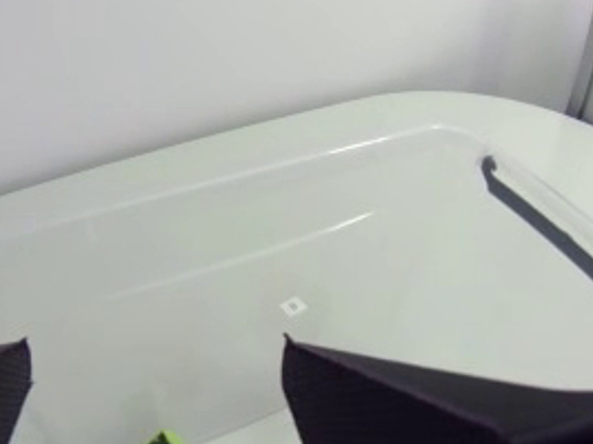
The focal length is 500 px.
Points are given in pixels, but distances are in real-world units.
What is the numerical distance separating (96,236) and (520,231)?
0.705 feet

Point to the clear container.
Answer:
[420,149]

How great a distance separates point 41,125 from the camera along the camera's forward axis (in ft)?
1.496

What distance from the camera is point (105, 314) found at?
19.8cm

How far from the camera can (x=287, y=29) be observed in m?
0.597

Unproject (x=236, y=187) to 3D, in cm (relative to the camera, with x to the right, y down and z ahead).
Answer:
(-2.5, -1.4, 21.0)

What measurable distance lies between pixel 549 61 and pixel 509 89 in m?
0.229

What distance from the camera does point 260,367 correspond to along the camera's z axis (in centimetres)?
27.8

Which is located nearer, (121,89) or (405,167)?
(405,167)

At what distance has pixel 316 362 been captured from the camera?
0.315ft

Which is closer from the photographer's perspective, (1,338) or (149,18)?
(1,338)

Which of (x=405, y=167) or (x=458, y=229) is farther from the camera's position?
(x=458, y=229)

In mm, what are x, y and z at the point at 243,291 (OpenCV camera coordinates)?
(-25, 33, 239)

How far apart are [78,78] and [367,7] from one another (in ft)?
1.361

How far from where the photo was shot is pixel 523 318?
10.45 inches

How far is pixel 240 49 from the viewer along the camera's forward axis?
56.9 cm

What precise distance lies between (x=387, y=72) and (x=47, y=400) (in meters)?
0.699

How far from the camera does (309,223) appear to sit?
243 mm
